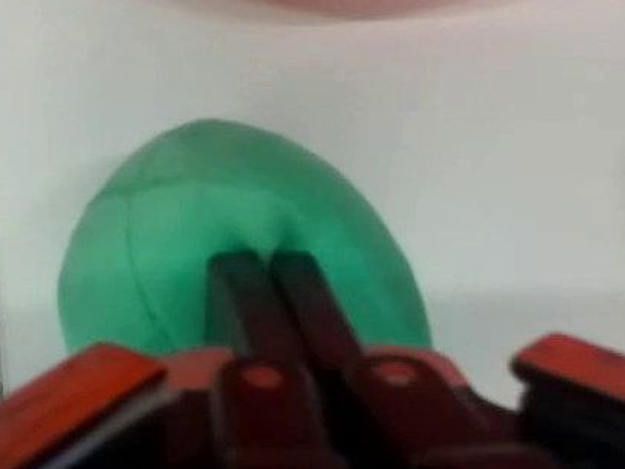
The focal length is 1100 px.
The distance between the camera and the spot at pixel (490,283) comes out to 0.235 m.
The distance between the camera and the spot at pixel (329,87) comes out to 0.223 m.
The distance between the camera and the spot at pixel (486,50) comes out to 0.224 m.
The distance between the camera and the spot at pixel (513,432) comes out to 0.130 m.
